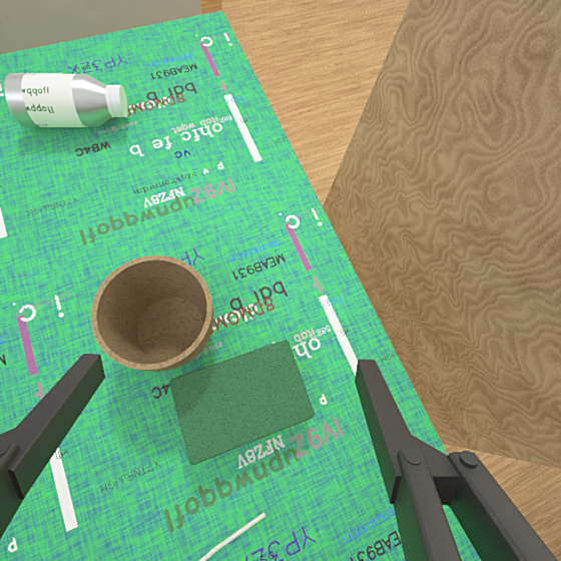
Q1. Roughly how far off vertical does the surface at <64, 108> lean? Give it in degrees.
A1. Around 30 degrees

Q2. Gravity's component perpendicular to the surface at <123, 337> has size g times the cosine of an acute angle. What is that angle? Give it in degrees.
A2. Around 81 degrees

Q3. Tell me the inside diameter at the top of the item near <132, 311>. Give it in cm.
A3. Around 7.7 cm

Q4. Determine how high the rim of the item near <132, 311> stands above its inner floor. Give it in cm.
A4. Around 7.3 cm

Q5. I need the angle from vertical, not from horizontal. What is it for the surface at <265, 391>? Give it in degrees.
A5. Around 90 degrees

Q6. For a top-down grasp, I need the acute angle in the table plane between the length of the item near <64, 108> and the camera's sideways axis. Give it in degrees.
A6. Around 5 degrees

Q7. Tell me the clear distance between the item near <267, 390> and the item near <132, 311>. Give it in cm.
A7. Around 0.6 cm

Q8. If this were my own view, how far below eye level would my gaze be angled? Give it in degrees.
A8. Around 71 degrees

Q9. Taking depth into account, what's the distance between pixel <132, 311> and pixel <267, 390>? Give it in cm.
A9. Around 13.7 cm

